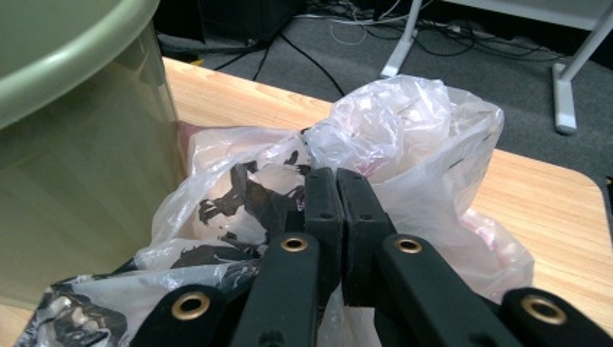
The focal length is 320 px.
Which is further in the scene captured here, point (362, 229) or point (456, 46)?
point (456, 46)

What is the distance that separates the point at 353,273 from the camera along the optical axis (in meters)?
0.079

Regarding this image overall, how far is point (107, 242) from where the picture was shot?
180 millimetres

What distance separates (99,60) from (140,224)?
0.109 metres

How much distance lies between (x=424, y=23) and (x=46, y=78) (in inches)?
77.89

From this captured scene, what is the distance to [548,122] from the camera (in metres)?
1.314

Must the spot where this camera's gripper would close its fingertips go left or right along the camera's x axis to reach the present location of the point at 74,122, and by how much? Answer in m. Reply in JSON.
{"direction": "left", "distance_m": 0.105}

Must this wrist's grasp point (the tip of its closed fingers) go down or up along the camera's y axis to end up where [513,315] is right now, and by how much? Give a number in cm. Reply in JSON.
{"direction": "down", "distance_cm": 1.8}

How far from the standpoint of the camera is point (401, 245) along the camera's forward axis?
0.071 meters

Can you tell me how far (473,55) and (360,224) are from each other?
1846mm

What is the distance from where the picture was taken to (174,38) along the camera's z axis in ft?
4.814

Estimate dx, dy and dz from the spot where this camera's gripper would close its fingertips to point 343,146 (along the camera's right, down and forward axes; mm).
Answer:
(9, -19, 42)

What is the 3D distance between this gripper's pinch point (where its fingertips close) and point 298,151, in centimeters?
5.1

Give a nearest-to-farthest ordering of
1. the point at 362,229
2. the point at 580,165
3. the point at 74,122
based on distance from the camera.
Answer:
the point at 362,229 < the point at 74,122 < the point at 580,165

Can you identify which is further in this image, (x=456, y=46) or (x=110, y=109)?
(x=456, y=46)

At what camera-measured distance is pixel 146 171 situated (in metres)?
0.182

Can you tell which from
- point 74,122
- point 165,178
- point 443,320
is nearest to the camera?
point 443,320

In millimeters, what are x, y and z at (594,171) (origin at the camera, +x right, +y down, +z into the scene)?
(1073, -7, 1159)

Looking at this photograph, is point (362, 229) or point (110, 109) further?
point (110, 109)

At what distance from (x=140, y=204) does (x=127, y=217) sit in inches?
0.39

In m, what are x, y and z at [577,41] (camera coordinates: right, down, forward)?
(1.346, -0.655, 1.549)

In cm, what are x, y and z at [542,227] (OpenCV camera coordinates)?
(22.0, 5.1, 28.9)

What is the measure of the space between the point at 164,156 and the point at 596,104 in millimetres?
1853

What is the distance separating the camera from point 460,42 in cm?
166.9

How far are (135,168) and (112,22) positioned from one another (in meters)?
0.077

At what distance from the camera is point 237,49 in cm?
156.3

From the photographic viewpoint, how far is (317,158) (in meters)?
0.147
